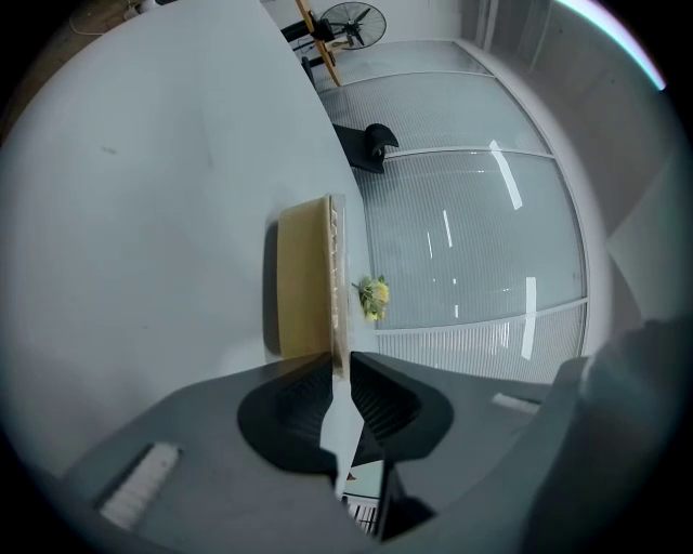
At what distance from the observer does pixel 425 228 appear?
0.871 meters

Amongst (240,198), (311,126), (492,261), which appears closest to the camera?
(240,198)

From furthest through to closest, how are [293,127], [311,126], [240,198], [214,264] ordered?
[311,126] → [293,127] → [240,198] → [214,264]

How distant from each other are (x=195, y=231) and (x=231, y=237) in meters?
0.029

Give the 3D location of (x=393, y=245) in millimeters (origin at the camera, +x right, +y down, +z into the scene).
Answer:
(285, -170, 918)

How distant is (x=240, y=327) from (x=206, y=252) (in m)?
0.059

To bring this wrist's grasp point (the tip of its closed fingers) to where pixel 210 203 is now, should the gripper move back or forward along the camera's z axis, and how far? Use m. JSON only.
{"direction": "back", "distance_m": 0.021}

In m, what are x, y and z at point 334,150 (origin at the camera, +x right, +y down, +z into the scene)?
(-0.031, -0.368, 0.419)

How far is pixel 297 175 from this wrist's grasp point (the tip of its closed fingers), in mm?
230

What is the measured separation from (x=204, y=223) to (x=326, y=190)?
0.945 ft

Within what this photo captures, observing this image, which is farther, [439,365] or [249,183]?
[439,365]

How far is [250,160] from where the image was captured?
12.3 cm

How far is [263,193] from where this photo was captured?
14.3cm

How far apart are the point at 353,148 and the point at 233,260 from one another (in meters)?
0.983

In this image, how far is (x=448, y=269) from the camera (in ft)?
2.709

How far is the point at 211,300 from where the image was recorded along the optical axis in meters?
0.088

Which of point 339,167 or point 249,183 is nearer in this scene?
point 249,183

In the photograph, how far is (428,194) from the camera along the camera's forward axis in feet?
2.851

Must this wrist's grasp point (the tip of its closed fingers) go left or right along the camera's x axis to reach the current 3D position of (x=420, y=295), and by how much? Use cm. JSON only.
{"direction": "right", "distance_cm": 41.9}

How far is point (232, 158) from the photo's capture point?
0.103m

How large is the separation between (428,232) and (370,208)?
37.3 centimetres

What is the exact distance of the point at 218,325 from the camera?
3.55 inches

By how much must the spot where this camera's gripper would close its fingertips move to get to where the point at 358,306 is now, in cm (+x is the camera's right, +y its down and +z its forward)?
(3.9, 5.3, 41.7)

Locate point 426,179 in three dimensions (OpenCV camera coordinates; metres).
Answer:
(0.509, -0.596, 0.874)

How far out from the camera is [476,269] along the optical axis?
30.67 inches

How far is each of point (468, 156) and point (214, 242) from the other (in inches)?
54.36

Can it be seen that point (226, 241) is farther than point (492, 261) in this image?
No
